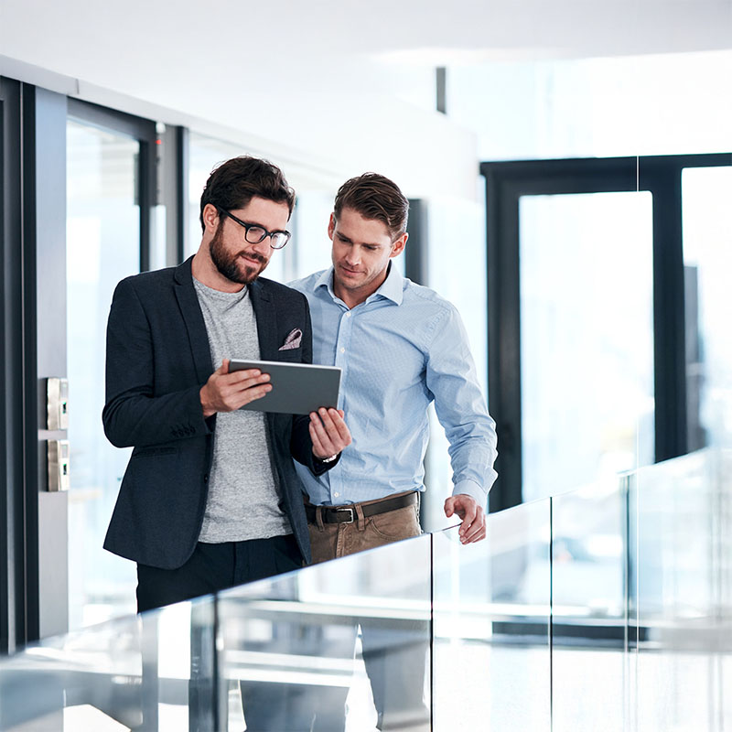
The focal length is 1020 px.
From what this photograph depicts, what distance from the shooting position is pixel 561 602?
2635 millimetres

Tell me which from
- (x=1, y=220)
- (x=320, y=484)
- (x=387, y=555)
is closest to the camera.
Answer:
(x=387, y=555)

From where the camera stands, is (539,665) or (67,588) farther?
(67,588)

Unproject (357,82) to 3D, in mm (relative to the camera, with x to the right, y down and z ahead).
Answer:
(-37, -1192, 4273)

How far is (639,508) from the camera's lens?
318 centimetres

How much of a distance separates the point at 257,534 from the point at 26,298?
1.59 m

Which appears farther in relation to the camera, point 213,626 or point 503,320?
point 503,320

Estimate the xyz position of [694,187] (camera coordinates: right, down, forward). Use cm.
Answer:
(140, -76, 432)

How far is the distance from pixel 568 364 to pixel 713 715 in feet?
8.05

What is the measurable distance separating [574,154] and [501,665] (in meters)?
3.82

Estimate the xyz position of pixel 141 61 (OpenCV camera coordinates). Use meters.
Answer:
(-0.71, -0.97, 3.23)

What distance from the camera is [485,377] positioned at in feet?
19.0

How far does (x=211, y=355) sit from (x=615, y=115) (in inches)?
159

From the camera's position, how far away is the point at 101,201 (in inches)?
147

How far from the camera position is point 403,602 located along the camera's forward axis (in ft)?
6.59

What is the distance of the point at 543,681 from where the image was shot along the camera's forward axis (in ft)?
8.40

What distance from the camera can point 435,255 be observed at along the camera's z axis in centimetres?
581

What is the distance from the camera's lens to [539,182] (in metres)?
5.71

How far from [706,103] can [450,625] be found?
2975 millimetres

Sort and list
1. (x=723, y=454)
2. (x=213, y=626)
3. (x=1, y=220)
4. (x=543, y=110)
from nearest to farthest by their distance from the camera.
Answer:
(x=213, y=626) → (x=1, y=220) → (x=723, y=454) → (x=543, y=110)

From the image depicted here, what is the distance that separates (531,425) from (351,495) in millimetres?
3493

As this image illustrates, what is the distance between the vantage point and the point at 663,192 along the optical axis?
5.34 meters

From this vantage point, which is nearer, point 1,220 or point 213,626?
point 213,626
